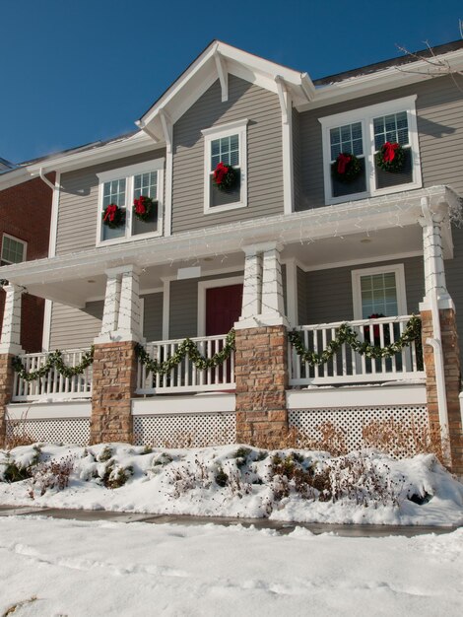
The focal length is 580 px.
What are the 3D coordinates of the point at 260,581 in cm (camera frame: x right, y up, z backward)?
(16, -151, -321)

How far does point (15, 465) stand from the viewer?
8773 mm

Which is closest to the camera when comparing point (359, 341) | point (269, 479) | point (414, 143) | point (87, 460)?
point (269, 479)

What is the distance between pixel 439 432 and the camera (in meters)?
8.65

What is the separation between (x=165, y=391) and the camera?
444 inches

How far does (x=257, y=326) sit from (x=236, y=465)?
3473 millimetres

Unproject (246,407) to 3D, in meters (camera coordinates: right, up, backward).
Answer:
(0.27, -1.74, -10.19)

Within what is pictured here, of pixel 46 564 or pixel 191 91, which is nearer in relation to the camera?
pixel 46 564

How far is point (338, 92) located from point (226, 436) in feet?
26.7

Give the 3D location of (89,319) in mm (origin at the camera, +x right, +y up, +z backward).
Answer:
(-3780, -301, -15352)

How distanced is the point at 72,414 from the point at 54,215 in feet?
22.3

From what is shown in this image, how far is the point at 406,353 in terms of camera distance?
1032 centimetres

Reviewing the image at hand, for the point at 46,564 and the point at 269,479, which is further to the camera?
the point at 269,479

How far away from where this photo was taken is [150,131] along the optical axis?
14.6 metres

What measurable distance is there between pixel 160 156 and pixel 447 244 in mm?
7823

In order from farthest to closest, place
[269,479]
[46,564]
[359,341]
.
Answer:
[359,341], [269,479], [46,564]

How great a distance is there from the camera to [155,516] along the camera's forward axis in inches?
251

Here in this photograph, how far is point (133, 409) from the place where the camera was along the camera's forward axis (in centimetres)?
1124

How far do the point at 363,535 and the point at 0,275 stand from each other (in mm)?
10490

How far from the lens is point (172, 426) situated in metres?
10.9

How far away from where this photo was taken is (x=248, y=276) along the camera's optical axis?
10.7m

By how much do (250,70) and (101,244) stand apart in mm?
5756
